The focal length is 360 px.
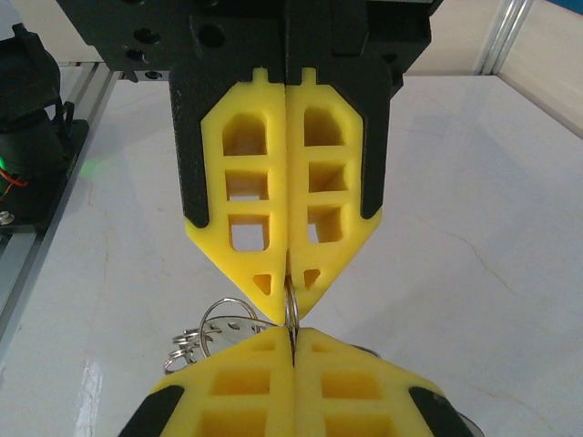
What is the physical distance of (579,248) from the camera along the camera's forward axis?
1.227 ft

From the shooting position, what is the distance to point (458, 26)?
691mm

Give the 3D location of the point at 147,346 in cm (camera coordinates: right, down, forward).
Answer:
(-10.8, 9.7, 27.1)

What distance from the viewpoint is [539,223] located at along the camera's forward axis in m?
0.398

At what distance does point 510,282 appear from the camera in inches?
13.21

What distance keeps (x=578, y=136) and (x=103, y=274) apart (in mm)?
693

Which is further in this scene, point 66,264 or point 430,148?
point 430,148

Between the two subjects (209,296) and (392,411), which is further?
(209,296)

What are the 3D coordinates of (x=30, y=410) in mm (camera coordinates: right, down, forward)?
(-172, 127, 235)

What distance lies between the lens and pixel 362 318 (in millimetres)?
300

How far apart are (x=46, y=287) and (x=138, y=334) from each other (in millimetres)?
99

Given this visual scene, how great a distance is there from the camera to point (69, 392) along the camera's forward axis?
0.801ft

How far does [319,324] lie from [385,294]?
0.225 feet

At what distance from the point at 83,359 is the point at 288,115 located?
26.3cm

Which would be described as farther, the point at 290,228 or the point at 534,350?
the point at 534,350

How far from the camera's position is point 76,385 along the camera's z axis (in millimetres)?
248

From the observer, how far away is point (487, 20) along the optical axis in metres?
0.691
